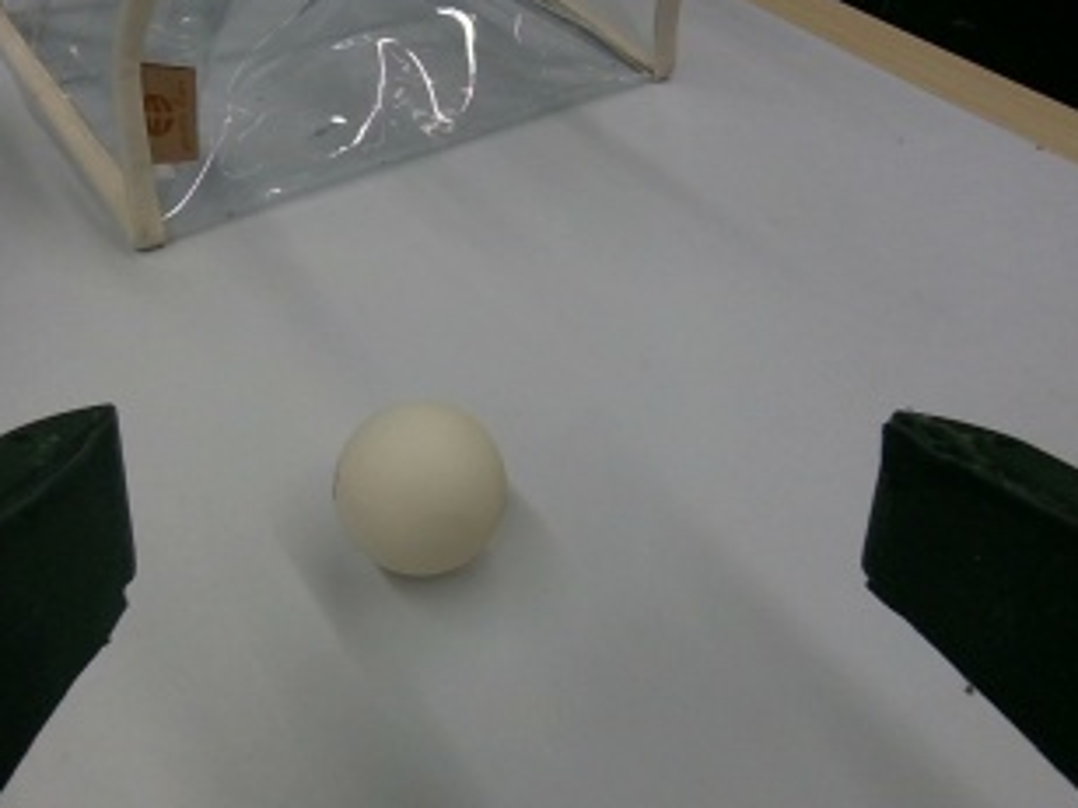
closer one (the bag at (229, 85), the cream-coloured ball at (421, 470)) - The cream-coloured ball
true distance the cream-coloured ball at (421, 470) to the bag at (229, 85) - 24.0 centimeters
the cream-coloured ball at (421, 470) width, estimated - 3.8 centimeters
